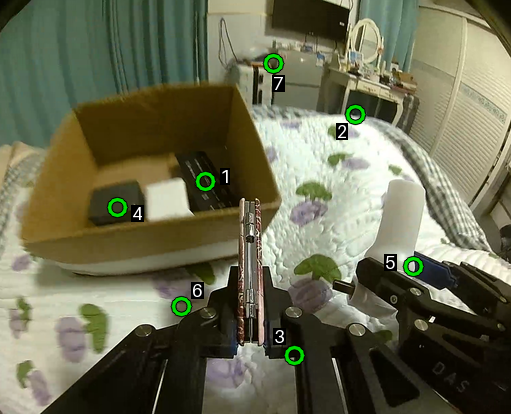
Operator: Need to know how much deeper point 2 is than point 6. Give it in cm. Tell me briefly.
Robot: Approximately 160.8 centimeters.
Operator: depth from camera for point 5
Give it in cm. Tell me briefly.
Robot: That's 10.9 centimeters.
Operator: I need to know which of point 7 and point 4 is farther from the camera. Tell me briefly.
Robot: The farther one is point 7.
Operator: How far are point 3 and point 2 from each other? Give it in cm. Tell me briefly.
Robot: About 221.4 centimeters.
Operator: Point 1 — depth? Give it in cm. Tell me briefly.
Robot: About 23.0 centimeters from the camera.
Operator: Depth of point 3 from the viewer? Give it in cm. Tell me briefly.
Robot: I'd estimate 6.1 centimeters.
